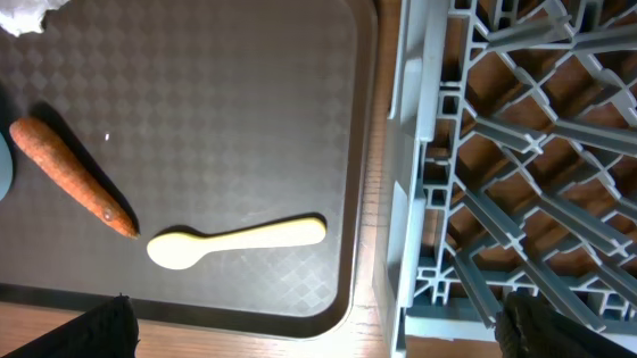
**Question:** Moving sideways at a steady speed, the carrot would exit the picture slowest by heading which way, right or left?
1: right
2: left
**Answer:** 1

**Question:** If you stood opposite the camera facing the lens, which side is the carrot on, right or left?
1: left
2: right
**Answer:** 2

